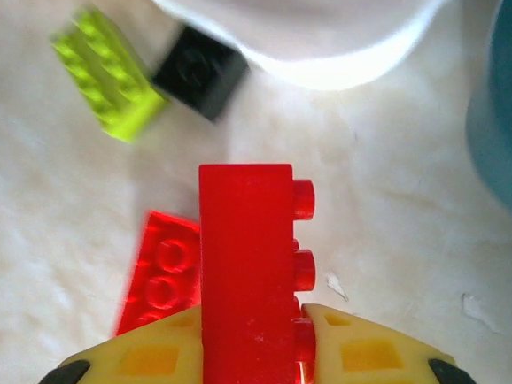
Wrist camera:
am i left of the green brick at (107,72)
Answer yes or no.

no

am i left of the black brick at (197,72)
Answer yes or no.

no

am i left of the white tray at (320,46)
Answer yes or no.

yes

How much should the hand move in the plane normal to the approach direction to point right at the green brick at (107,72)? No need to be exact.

left by 3 inches and up by 2 inches

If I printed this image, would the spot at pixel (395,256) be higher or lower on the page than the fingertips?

higher

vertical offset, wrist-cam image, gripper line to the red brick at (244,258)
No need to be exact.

up by 1 inch

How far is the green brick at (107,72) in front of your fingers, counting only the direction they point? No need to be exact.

4 inches

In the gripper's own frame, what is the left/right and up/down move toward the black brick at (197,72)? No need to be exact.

left by 1 inch, then up by 2 inches

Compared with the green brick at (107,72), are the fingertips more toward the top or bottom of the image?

bottom

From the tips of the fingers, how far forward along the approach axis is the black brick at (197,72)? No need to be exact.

4 inches

